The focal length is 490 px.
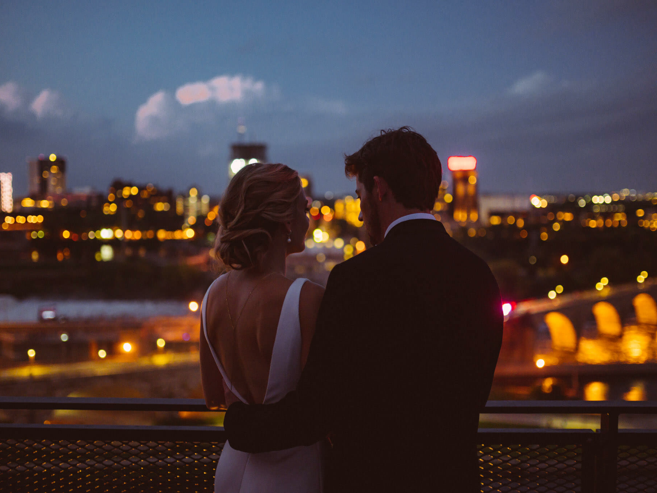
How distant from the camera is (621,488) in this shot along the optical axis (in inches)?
88.4

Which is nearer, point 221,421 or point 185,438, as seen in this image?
point 185,438

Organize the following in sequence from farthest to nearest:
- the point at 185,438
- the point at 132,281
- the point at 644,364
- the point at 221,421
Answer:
the point at 132,281, the point at 644,364, the point at 221,421, the point at 185,438

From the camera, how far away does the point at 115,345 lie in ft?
96.7

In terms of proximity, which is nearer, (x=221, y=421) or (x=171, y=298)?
(x=221, y=421)

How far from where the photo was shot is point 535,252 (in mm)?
63734

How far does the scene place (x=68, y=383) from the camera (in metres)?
20.3

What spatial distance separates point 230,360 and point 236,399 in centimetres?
15

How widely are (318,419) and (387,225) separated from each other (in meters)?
0.56

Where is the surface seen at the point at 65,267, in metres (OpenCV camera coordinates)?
(-30.61, 2.48, 57.66)

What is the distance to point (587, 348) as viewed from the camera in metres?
34.7

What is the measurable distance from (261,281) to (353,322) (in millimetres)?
358

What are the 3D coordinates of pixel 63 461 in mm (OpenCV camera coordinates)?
(-1232, 999, 2302)

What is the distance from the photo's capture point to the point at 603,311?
3763 cm

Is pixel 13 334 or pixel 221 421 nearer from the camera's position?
pixel 221 421

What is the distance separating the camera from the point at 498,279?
4428cm

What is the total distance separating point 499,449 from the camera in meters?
2.19

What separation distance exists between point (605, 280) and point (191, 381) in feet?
143

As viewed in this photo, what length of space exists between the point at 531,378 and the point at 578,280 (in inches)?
1154

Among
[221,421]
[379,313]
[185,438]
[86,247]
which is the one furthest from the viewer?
[86,247]

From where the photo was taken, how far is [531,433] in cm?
214

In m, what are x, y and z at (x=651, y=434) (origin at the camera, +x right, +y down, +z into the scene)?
(1.40, 0.81, 2.13)

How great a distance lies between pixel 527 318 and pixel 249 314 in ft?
108
